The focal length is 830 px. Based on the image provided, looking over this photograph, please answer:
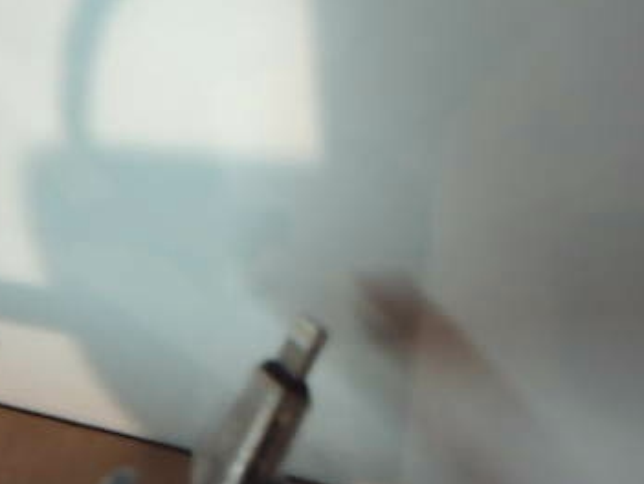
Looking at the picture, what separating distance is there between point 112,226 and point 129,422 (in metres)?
0.052

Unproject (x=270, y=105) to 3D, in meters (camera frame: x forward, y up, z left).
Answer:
(0.090, 0.015, 0.006)

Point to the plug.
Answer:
(276, 411)

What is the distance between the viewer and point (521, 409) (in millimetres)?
118

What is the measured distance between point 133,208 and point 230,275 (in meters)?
0.016

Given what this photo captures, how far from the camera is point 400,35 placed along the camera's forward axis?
8.0 cm

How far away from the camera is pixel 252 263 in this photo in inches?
4.35

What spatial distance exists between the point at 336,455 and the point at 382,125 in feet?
0.228

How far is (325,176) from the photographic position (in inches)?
3.78

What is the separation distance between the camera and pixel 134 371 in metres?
0.138

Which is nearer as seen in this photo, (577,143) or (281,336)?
(577,143)

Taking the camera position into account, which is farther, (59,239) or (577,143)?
(59,239)

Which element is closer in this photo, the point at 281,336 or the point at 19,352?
the point at 281,336

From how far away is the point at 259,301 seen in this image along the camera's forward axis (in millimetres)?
116

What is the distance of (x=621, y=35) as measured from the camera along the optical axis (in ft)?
0.245

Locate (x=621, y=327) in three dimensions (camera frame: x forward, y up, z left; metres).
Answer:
(0.101, -0.010, -0.035)

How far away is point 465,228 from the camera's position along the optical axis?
9.6 centimetres

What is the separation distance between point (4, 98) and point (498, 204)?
60 mm
